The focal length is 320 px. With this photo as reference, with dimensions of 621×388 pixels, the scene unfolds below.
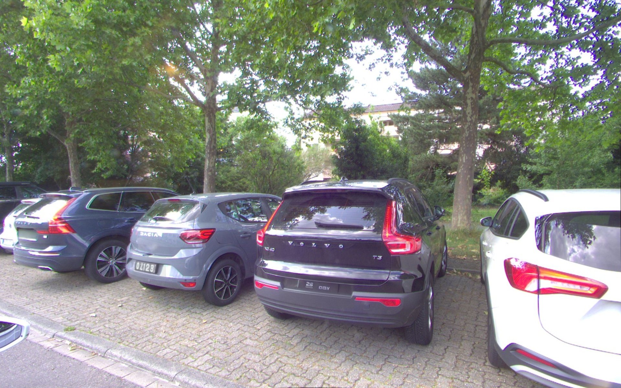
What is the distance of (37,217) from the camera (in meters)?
5.17

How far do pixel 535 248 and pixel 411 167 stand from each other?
13.7m

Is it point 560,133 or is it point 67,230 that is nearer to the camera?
point 67,230

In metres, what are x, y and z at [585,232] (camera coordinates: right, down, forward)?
(1.70, 0.19, 1.97)

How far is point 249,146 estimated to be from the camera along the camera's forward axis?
116ft

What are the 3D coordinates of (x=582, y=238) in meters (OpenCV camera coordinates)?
(1.70, 0.23, 1.99)

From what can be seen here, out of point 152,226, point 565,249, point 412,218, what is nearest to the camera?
point 565,249

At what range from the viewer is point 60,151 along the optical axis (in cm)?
2550

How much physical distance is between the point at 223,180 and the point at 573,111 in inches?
1168

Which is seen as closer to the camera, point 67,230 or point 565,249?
point 565,249

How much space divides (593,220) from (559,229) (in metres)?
0.20

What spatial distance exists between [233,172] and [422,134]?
20.0 m

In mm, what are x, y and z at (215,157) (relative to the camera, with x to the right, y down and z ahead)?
(-3933, -1692, 13135)

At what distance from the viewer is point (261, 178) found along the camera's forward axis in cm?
2107

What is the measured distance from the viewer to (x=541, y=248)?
2.13 metres

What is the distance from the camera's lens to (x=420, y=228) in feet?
10.1

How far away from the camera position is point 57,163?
23412 millimetres

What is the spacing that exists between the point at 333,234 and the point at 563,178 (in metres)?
20.3

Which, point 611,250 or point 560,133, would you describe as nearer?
point 611,250

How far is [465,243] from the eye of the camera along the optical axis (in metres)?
7.90

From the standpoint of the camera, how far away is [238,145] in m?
41.9

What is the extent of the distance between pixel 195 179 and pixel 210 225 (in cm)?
3114

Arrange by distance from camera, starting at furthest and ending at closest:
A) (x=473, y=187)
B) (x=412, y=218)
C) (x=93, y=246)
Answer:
(x=473, y=187), (x=93, y=246), (x=412, y=218)
